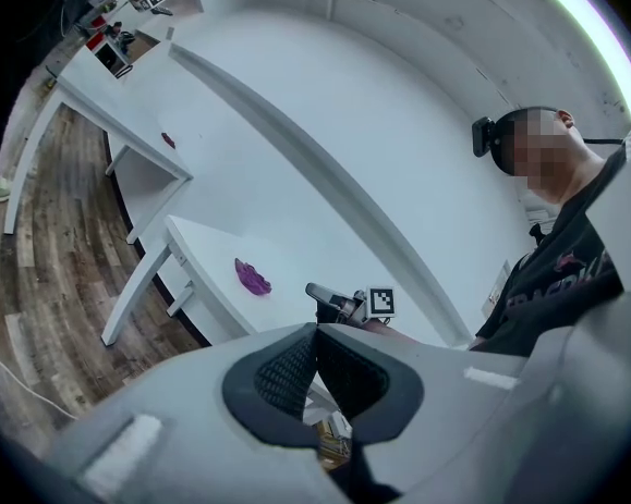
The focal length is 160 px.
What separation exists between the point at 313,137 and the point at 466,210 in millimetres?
1185

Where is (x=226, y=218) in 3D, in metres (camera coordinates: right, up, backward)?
(-0.558, 0.207, -0.942)

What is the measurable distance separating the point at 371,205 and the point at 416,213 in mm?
291

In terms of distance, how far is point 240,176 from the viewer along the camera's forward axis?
3.133ft

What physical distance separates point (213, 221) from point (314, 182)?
2.277 feet

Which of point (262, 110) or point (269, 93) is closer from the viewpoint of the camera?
point (269, 93)

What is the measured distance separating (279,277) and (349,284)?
0.421 m

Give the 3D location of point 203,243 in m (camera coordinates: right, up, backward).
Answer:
(-0.360, 0.025, -0.469)

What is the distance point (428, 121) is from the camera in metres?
0.937

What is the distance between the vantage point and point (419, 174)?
2.970ft

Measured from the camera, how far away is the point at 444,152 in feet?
3.060

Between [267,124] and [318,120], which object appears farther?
[267,124]

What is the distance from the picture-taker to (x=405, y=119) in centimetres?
91.8

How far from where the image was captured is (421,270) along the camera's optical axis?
945 millimetres

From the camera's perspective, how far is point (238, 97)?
954mm

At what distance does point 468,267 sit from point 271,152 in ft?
5.135

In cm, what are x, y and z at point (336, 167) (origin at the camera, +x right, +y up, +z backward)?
(12.4, 50.5, -90.5)

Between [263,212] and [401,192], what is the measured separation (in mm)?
849

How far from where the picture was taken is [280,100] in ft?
2.746

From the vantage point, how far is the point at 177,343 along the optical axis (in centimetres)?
76.7
